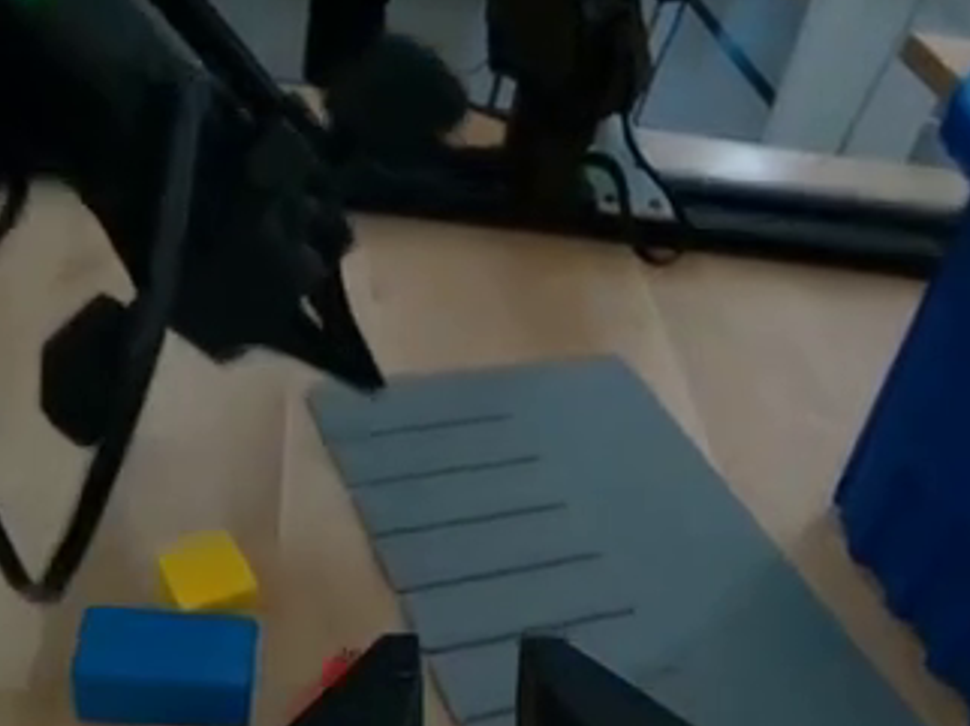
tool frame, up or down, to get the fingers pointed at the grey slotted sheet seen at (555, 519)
Move down.
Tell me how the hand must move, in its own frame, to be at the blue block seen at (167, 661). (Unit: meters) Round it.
It's 0.08 m to the left, 0.11 m down and 0.19 m forward in the gripper's frame.
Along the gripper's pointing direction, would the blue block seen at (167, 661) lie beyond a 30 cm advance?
No
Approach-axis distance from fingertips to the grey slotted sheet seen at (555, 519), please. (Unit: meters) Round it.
0.32 m along the approach axis.
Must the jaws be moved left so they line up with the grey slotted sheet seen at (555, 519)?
No
